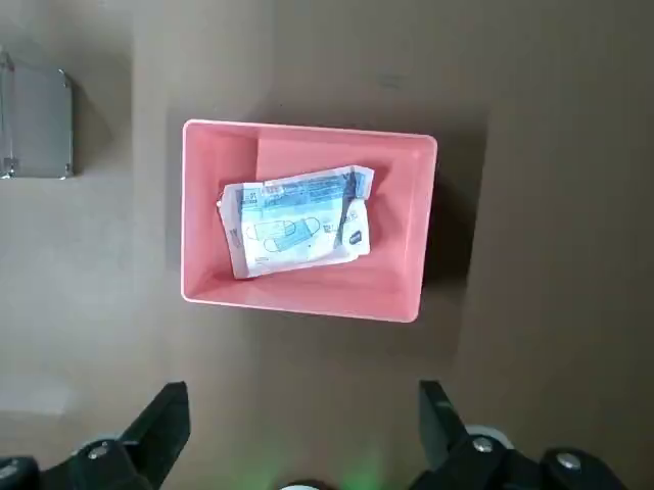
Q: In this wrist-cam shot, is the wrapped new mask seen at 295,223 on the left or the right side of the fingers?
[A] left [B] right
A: [A]
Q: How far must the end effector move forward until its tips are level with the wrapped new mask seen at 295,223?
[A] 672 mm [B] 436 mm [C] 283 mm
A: [B]
